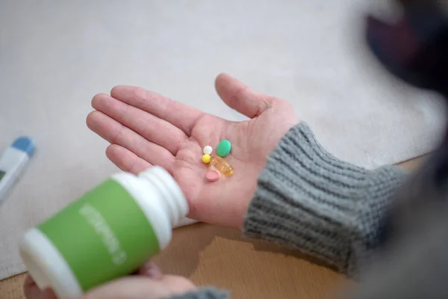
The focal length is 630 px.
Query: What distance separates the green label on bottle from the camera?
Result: around 16.2 in
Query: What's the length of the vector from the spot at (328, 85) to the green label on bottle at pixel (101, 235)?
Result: around 11.4 in
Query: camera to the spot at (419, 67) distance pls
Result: around 14.8 in
